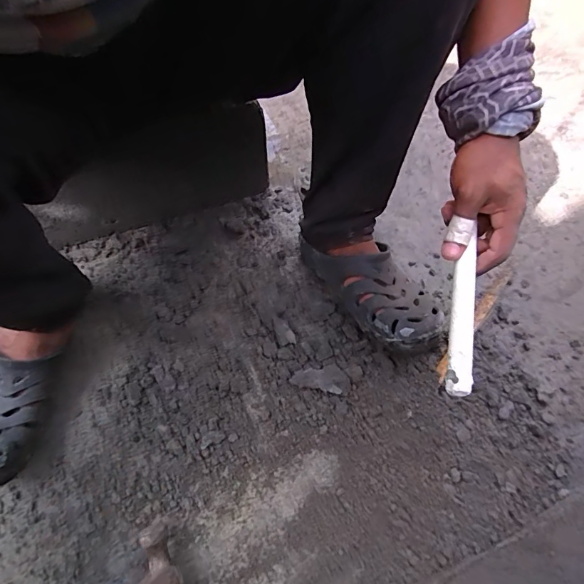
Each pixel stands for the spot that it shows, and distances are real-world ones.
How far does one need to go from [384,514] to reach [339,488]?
0.060m

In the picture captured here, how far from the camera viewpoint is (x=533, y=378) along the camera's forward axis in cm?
59.3

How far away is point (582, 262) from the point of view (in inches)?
27.81

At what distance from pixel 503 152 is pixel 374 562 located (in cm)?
45.9

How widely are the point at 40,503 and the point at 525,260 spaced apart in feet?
2.574

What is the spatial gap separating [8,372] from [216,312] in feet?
0.899

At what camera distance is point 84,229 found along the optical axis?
2.202 ft

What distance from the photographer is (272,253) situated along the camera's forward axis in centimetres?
69.9

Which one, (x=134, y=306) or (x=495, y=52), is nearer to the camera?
(x=495, y=52)

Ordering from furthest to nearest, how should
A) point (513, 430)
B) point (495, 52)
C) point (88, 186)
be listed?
point (88, 186), point (513, 430), point (495, 52)

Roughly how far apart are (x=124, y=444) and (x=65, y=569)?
0.461ft

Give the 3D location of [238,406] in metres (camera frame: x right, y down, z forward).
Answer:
(-0.072, 0.156, 0.572)

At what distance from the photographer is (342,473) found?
20.80 inches

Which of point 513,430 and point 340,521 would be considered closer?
point 340,521

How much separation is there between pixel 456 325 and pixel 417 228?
37.3 centimetres

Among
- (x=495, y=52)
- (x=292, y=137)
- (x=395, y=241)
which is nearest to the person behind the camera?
(x=495, y=52)

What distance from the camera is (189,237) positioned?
706mm

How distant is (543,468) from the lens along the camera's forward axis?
0.533m

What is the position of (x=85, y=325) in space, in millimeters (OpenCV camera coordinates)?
(-312, 50, 634)

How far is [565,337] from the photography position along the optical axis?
0.632m

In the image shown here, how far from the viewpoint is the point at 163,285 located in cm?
66.4

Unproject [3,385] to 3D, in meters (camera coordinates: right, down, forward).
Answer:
(-0.357, 0.116, 0.520)
